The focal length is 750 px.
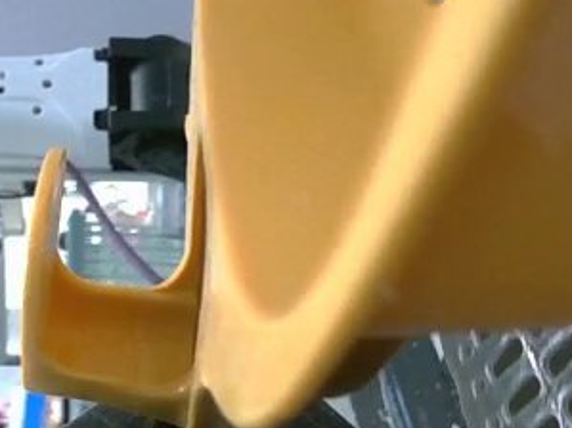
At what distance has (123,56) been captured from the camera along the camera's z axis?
466 millimetres

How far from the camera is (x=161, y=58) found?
1.516ft

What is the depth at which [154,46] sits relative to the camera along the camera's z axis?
464mm

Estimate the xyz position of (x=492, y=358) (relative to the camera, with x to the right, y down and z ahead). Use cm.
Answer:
(4.9, 3.4, 17.8)

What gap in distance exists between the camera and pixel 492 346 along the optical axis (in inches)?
7.02

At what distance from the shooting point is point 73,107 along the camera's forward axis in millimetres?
456

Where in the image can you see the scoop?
(494, 115)

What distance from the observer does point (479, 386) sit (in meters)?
0.182

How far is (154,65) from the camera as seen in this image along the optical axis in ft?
1.517

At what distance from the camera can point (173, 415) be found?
0.094 meters
